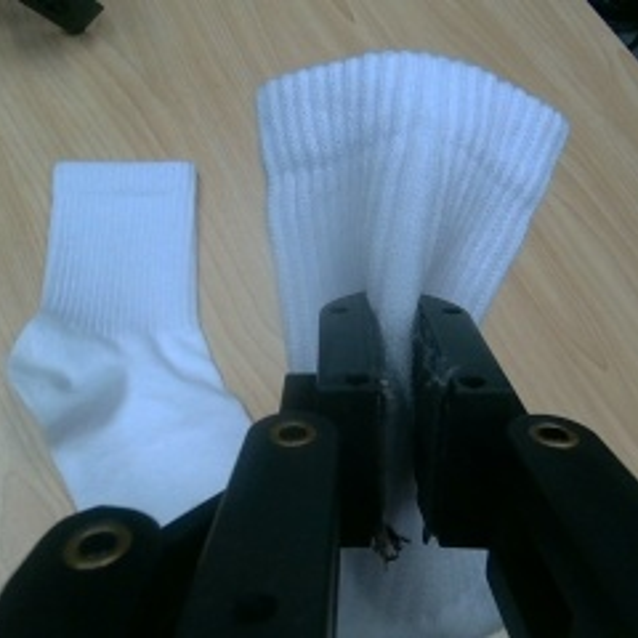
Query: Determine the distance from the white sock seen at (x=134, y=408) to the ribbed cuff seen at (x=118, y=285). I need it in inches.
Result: ~2.4 in
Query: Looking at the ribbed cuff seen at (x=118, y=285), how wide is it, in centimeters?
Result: ~7.0 cm
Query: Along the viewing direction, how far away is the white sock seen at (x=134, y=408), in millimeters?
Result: ~255 mm
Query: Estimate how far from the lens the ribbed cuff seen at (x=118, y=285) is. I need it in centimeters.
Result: ~27.8 cm
